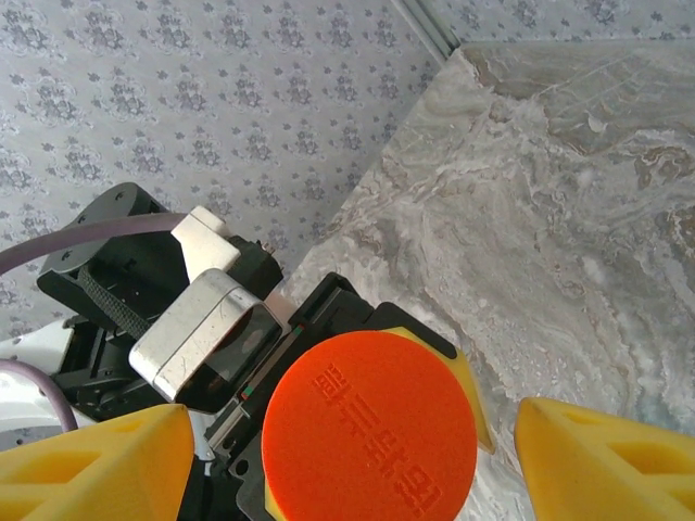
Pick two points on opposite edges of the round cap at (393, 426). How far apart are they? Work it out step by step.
True span: about 4.7 cm
Endpoints: (264, 426), (474, 426)
Span in pixels = 474 - 264 = 210 px
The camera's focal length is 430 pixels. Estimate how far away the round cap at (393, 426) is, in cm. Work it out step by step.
Distance from the camera = focal length * true span / span in pixels = 430 * 4.7 / 210 = 9.6 cm
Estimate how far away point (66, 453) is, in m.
0.071
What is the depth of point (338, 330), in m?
0.188
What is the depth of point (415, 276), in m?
0.556
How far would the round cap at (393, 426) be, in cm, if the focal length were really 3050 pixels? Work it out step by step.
Distance from the camera = focal length * true span / span in pixels = 3050 * 4.7 / 210 = 68.3 cm
